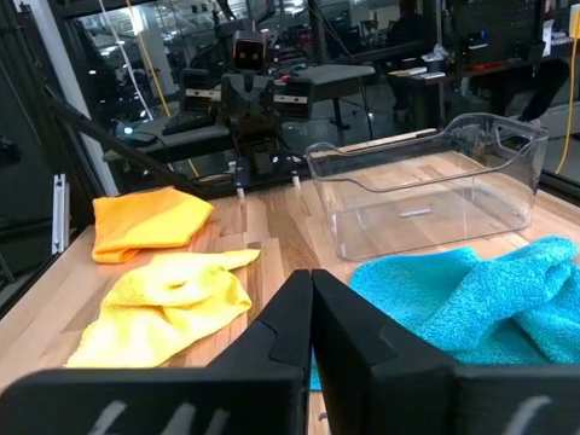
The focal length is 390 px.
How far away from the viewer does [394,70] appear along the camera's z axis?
294.4 cm

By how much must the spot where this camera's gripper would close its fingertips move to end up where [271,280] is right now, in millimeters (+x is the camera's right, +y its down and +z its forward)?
(-29, 55, 344)

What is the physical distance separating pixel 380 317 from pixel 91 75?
4.013m

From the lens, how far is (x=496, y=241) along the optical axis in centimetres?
44.0

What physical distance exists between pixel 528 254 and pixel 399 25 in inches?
134.65

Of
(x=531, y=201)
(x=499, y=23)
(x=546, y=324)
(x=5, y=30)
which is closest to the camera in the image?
(x=546, y=324)

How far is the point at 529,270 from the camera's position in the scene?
0.310 m

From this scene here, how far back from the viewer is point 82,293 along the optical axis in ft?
1.653

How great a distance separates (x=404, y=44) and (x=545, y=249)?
3357 millimetres

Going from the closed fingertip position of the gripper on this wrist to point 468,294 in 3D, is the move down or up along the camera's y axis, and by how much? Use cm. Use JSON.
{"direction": "down", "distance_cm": 4.3}

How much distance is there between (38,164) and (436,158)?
0.745 meters

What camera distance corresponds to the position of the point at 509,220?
45.6cm

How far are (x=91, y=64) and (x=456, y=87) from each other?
9.856ft

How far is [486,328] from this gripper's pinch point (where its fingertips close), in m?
0.251

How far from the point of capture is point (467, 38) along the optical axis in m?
2.132

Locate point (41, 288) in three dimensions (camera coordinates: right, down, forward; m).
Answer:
(-0.350, 0.100, 0.537)

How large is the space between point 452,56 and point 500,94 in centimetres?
52.9

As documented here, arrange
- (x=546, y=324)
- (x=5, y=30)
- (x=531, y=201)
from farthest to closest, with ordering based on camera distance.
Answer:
1. (x=5, y=30)
2. (x=531, y=201)
3. (x=546, y=324)

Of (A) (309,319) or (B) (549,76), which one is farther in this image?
(B) (549,76)

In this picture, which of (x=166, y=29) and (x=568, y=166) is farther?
(x=166, y=29)

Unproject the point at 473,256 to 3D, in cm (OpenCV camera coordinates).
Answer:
(17.4, 3.8, 37.9)

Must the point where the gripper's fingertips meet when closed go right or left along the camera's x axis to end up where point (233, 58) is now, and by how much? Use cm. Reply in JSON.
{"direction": "left", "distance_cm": 8.5}

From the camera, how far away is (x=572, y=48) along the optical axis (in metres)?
2.356

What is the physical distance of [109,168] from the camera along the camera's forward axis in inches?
30.12

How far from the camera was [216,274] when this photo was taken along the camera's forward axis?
437mm

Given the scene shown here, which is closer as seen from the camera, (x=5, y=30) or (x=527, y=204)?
(x=527, y=204)

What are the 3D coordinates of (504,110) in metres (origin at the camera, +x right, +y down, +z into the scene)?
(1.385, -0.692, 2.563)
